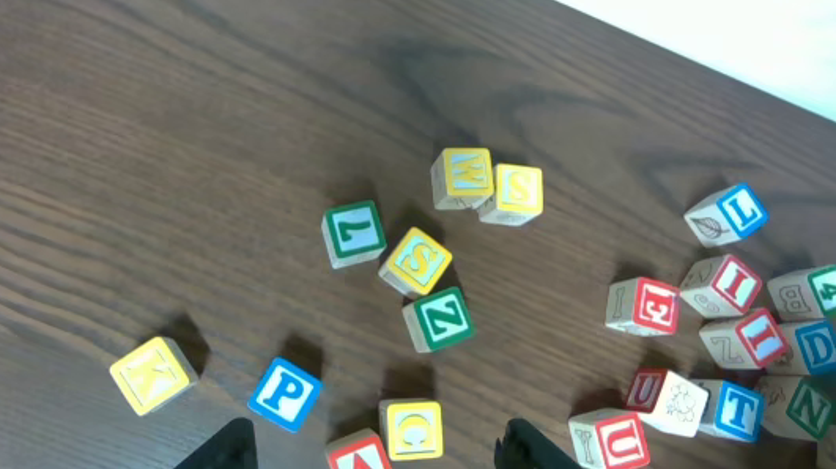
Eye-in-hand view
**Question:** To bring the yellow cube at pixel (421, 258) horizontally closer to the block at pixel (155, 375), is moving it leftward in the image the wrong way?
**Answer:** no

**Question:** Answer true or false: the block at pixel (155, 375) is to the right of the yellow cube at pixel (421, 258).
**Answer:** false

